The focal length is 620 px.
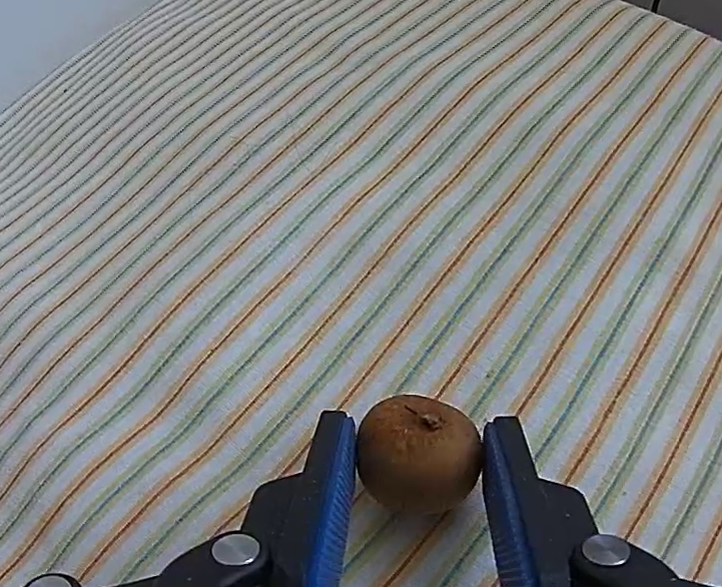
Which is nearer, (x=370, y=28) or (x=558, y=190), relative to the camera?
(x=558, y=190)

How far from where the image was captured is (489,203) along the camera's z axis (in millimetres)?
176

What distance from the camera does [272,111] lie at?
0.22 metres

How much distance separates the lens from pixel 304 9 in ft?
0.85

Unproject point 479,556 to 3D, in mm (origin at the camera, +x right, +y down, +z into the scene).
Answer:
(24, 56, 121)

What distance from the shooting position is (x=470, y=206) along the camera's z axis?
176 mm

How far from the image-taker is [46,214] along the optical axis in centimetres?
20.7

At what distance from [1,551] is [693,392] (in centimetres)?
18.2

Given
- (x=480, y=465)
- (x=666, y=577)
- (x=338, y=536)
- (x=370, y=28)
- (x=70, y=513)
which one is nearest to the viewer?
(x=666, y=577)

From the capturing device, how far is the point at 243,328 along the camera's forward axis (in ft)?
0.54

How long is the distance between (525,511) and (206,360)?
0.10m

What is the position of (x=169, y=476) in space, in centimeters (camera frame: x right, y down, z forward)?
(-4.7, 4.5, 14.2)

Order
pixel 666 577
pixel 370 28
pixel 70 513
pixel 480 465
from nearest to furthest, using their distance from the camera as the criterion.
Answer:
pixel 666 577 < pixel 480 465 < pixel 70 513 < pixel 370 28

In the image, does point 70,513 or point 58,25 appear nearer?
point 70,513

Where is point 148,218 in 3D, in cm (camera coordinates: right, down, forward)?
(-7.1, -2.4, 19.6)

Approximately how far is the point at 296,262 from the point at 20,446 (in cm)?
9.7

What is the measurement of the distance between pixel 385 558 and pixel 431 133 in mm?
132

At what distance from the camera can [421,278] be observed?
0.17 metres

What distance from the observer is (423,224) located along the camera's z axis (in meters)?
0.17

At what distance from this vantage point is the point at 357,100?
0.688 feet

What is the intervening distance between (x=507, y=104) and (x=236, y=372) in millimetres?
123

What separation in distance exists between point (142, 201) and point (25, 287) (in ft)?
0.17
